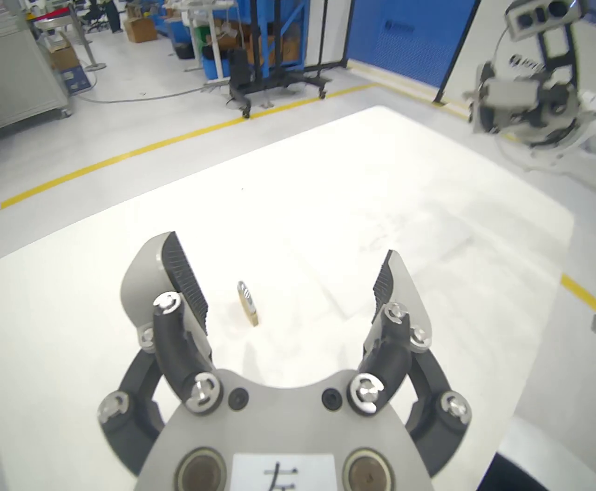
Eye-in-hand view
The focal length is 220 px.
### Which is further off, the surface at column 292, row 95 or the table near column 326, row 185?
The surface at column 292, row 95, by depth.

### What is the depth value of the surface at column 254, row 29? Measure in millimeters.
Estimated at 1869 mm.

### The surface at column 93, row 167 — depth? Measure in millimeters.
That's 1593 mm.

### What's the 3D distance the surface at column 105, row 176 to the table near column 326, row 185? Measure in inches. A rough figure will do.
It's about 71 in.

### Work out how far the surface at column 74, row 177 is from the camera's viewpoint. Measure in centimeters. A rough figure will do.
Its depth is about 151 cm.

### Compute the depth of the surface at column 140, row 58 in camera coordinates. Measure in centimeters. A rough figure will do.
Looks like 321 cm.

